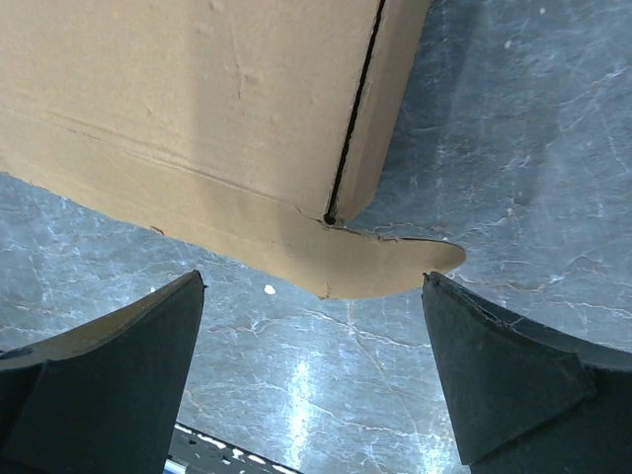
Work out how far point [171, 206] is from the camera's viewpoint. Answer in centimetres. 17.1 cm.
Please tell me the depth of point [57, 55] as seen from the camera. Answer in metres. Looks like 0.165 m.
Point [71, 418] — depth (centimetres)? Depth: 6.9 cm.
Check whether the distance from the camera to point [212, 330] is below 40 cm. yes
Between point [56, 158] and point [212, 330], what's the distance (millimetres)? Close to 146 mm.
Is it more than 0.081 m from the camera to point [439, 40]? yes
